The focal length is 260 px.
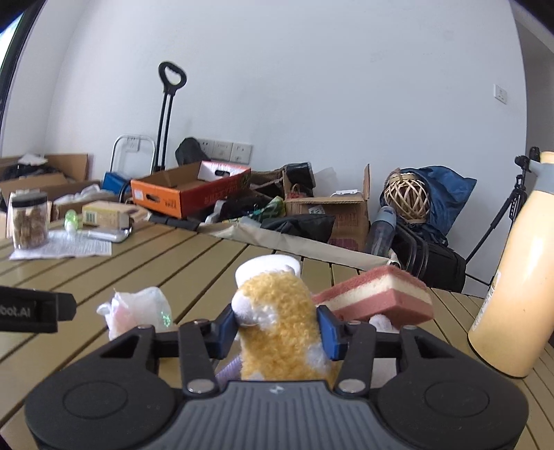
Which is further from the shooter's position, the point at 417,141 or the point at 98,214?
the point at 417,141

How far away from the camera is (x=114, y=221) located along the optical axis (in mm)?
478

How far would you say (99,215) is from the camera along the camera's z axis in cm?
47.2

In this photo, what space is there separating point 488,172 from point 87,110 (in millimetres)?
2235

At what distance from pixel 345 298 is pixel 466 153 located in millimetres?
1201

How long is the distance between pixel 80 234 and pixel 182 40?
1155mm

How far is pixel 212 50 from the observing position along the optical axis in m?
0.926

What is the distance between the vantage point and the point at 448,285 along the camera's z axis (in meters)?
0.681

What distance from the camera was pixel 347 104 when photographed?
0.940 m

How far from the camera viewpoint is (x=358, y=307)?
0.167 metres

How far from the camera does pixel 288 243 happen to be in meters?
0.576

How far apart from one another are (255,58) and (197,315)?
113.9cm

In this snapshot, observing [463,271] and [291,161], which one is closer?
[463,271]

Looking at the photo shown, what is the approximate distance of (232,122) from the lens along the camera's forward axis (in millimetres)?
1027

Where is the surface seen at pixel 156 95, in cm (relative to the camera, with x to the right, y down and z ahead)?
(-61.1, -77.6, 101.9)

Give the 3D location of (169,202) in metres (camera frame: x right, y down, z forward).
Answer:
(-0.280, -0.122, 0.613)

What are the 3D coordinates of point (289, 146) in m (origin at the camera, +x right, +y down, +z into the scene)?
(0.048, -0.436, 1.026)

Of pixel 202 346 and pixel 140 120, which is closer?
pixel 202 346

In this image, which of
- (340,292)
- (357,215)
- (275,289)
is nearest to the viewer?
(275,289)

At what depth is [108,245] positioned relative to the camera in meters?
0.409

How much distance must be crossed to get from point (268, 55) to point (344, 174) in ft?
2.145

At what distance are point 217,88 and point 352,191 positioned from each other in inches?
30.14

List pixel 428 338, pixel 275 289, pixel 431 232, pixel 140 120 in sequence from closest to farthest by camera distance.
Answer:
pixel 428 338, pixel 275 289, pixel 431 232, pixel 140 120
